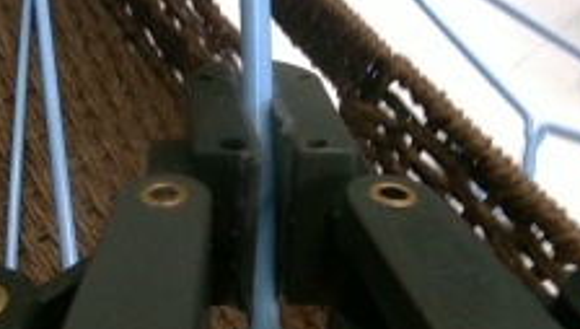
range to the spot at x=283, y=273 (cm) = 9
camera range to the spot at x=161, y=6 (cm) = 27
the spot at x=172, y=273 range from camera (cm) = 6
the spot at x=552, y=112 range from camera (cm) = 42
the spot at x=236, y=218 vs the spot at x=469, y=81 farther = spot at x=469, y=81
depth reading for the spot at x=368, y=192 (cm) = 8
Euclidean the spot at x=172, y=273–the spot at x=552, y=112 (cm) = 40
